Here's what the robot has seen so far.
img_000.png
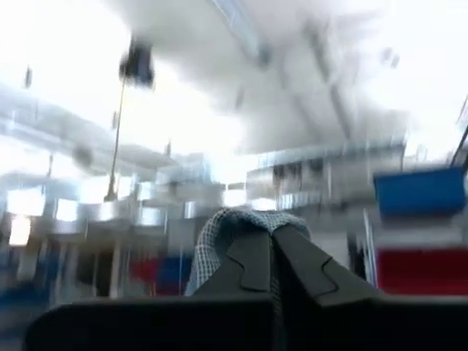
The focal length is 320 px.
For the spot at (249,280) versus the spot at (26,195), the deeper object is the spot at (26,195).
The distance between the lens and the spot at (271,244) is 0.09 metres.
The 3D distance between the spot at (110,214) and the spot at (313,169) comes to 2.39 metres.
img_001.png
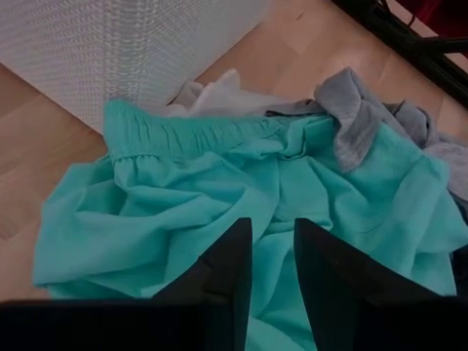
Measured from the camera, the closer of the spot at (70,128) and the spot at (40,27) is the spot at (40,27).
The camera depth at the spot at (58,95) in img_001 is 0.28 metres.
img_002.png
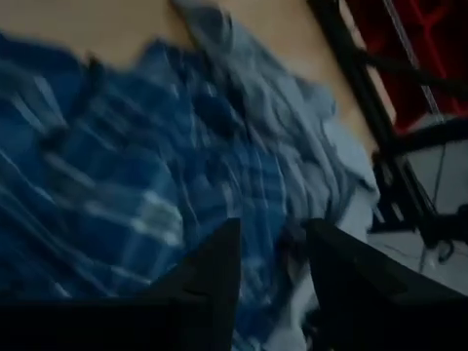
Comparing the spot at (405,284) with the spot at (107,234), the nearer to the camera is the spot at (405,284).
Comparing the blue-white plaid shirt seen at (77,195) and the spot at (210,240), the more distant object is the blue-white plaid shirt seen at (77,195).
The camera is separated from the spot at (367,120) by 0.66 metres.
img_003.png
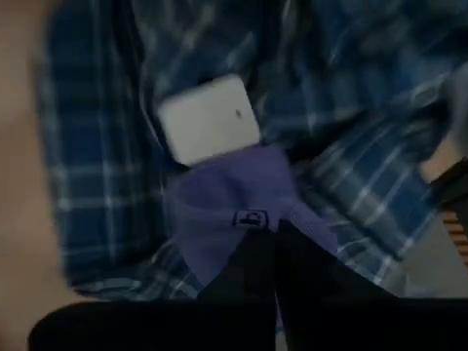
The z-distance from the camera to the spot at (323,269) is 0.07 metres.
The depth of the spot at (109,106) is 0.18 metres.
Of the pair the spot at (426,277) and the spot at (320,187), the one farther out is the spot at (426,277).
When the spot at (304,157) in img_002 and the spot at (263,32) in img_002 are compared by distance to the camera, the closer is the spot at (304,157) in img_002.
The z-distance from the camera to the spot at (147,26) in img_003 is 0.18 metres.
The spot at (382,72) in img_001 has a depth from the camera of 0.55 metres.
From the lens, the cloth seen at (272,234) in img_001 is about 0.22 metres away.
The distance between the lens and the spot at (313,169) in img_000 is 3.81 metres.
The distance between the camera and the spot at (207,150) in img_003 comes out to 0.16 metres.
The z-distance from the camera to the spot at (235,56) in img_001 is 0.43 metres.
